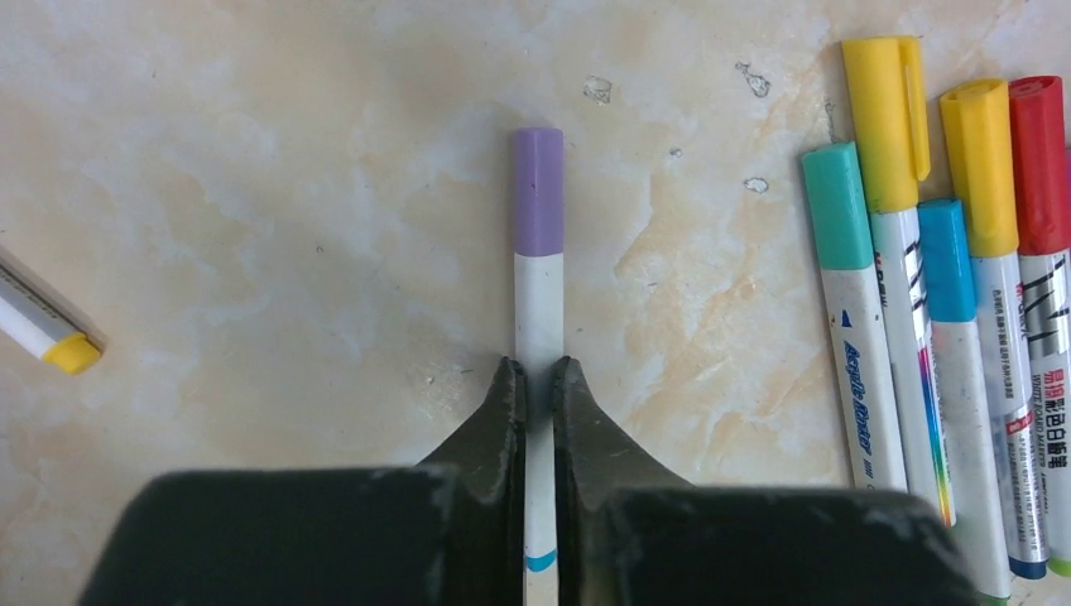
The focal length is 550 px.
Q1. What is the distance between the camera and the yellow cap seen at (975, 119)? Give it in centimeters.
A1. Roughly 12.3cm from the viewpoint.

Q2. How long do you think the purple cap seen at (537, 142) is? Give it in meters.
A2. Around 0.029m, longest side.

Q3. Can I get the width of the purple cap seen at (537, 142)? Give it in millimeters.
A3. Close to 11mm.

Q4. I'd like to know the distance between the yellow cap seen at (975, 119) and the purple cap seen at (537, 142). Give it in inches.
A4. Just about 3.9in.

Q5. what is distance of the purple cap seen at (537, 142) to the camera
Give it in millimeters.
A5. Its depth is about 125mm.

